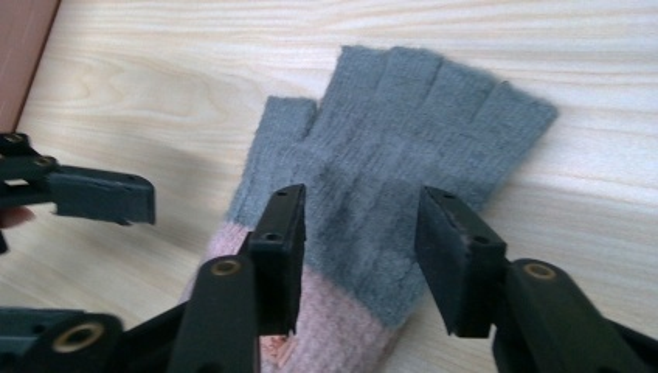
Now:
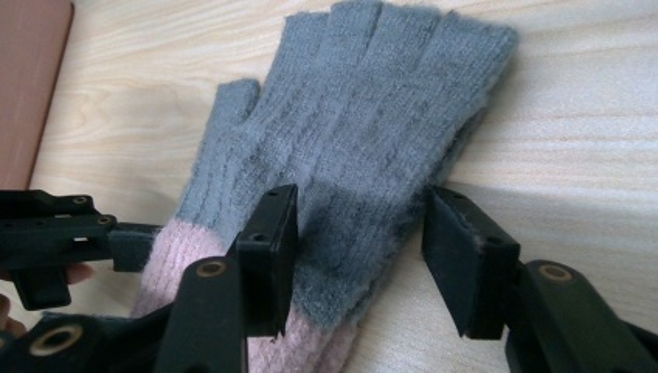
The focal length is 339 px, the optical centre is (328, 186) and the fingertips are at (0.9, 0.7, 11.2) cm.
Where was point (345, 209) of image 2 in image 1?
[410, 232]
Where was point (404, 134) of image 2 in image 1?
[464, 176]
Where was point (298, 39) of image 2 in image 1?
[356, 70]
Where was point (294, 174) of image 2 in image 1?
[358, 195]
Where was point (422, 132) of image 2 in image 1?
[480, 178]
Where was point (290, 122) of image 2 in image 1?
[354, 147]
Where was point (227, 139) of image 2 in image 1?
[289, 154]
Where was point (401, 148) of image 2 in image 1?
[462, 188]
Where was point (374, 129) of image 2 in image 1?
[436, 168]
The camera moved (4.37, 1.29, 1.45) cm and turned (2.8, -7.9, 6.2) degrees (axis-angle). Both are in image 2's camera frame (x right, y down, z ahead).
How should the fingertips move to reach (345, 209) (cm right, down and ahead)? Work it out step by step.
Match in image 1: (410, 232)
Lens distortion: small
Without the rotation = (410, 232) rotated by (-2.8, 7.9, -6.2) degrees = (468, 239)
Disparity in x = 468 - 345 = 123 px
Pixels from centre = 468 - 328 = 140 px
Depth = (focal length · move right - pixels from centre · move ahead) / disparity = (339 · 4.37 - 140 · 1.45) / 123 = (1481.43 - 203) / 123 = 1278.43 / 123 = 10.4 cm
Right of the camera = (x - centre x) · depth / focal length = (345 - 328) · 10.4 / 339 = 0.5 cm
Down from the camera = (y - centre y) · depth / focal length = (209 - 186) · 10.4 / 339 = 0.7 cm
From the fingertips = (right, down, depth) - fingertips = (0.5, 0.7, 10.4) - (0.9, 0.7, 11.2) = (-0.4, 0.0, -0.8) cm
Between the fingers? yes
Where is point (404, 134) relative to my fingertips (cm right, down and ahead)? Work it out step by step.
Match in image 1: (464, 176)
Lens distortion: small
Without the rotation = (464, 176) rotated by (-2.8, 7.9, -6.2) degrees = (520, 174)
Disparity in x = 520 - 404 = 116 px
Pixels from centre = 520 - 328 = 192 px
Depth = (focal length · move right - pixels from centre · move ahead) / disparity = (339 · 4.37 - 192 · 1.45) / 116 = (1481.43 - 278.4) / 116 = 1203.03 / 116 = 10.4 cm
Right of the camera = (x - centre x) · depth / focal length = (404 - 328) · 10.4 / 339 = 2.3 cm
Down from the camera = (y - centre y) · depth / focal length = (134 - 186) · 10.4 / 339 = -1.6 cm
From the fingertips = (right, down, depth) - fingertips = (2.3, -1.6, 10.4) - (0.9, 0.7, 11.2) = (1.4, -2.3, -0.8) cm
Between the fingers? no
